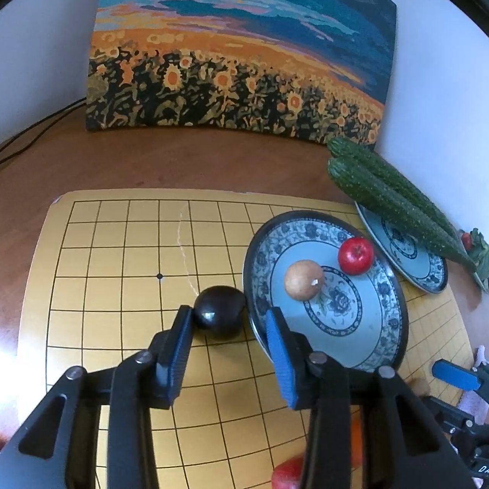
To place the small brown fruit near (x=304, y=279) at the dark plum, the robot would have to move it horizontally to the left in the image.
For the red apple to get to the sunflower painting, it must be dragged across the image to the left.
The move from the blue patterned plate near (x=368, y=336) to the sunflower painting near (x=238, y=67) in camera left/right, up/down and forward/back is 9 centimeters left, 29 centimeters up and 8 centimeters forward.
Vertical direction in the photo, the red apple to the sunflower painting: up.
